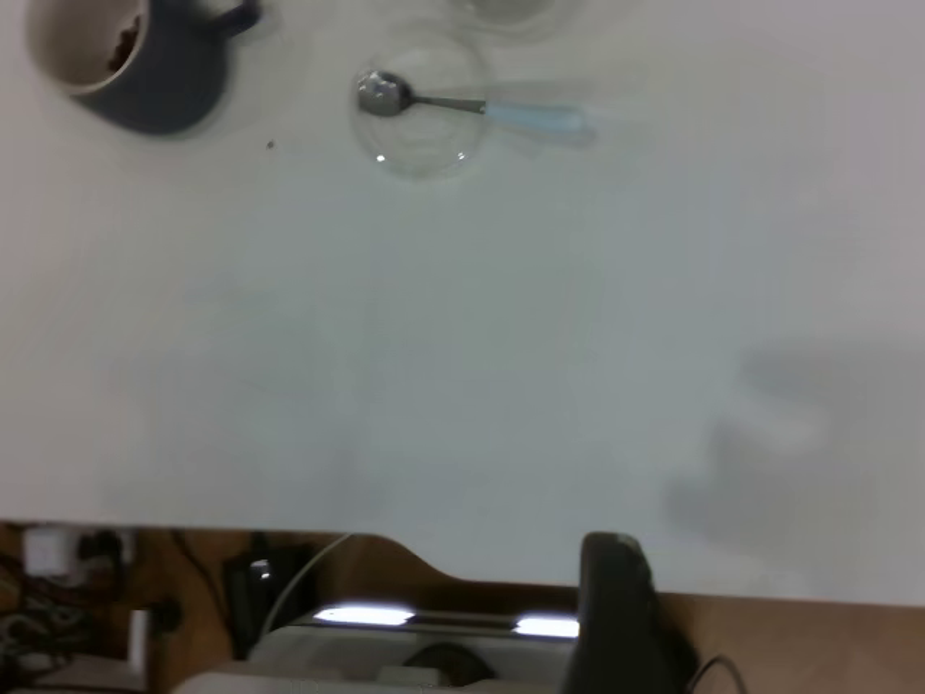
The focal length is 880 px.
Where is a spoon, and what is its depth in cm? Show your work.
Location: (386, 94)
Edges: (358, 89), (580, 132)
Apparent size = sqrt((580 - 358)**2 + (132 - 89)**2) = 226 px
Real size ~ 13.6 cm
Distance from the camera = focal length * real size / apparent size = 880 * 13.6 / 226 = 53.0 cm
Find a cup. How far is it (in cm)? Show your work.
Location: (142, 61)
Edges: (38, 67), (227, 67)
Apparent size = 227 - 38 = 189 px
Real size ~ 10.5 cm
Distance from the camera = focal length * real size / apparent size = 880 * 10.5 / 189 = 48.9 cm
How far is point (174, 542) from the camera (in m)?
1.270
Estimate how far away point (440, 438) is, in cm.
51.6
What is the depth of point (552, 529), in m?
0.500
